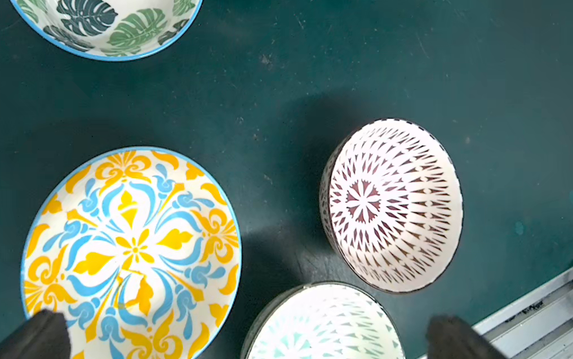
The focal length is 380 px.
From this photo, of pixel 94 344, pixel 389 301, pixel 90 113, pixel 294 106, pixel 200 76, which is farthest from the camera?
pixel 389 301

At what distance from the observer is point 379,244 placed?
0.32 metres

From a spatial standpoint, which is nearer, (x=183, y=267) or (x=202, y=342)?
(x=202, y=342)

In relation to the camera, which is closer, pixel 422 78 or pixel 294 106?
pixel 294 106

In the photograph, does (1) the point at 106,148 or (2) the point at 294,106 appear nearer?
(1) the point at 106,148

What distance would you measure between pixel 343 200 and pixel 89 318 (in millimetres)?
191

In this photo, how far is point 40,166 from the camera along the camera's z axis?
23.8 cm

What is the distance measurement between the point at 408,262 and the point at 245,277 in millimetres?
121

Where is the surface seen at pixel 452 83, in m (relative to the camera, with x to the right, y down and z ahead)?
(0.159, -0.090, 0.378)

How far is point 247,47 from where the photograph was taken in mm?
296

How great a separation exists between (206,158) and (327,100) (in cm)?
11.5

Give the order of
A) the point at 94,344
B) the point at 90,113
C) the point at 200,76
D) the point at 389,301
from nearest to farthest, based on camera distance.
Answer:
the point at 94,344 < the point at 90,113 < the point at 200,76 < the point at 389,301

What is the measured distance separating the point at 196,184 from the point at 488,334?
0.994 feet

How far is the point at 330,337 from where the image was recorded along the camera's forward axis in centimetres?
30.3

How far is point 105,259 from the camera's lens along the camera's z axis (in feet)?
0.80

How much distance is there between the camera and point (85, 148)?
9.81 inches

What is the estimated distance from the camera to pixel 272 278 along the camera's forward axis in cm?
30.2

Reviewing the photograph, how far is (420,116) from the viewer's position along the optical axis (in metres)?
0.36

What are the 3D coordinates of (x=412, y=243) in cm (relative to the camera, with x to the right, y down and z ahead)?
(9.4, 4.3, 31.2)

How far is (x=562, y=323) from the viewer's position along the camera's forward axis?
419 mm

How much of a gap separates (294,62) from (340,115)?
58 millimetres

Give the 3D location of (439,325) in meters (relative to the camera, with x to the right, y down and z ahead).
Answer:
(0.037, 0.032, 0.103)

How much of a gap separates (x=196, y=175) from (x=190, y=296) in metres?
0.07
